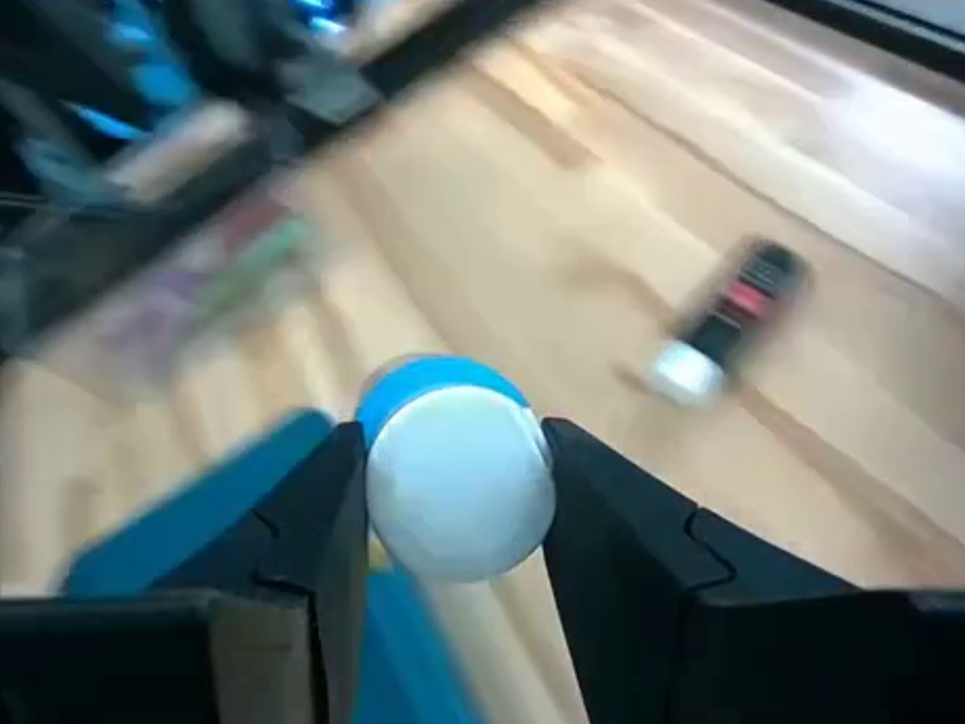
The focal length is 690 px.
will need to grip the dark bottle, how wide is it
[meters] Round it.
Approximately 0.03 m.
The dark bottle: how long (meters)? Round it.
Somewhere around 0.10 m.
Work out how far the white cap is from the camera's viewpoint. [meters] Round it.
About 0.09 m.
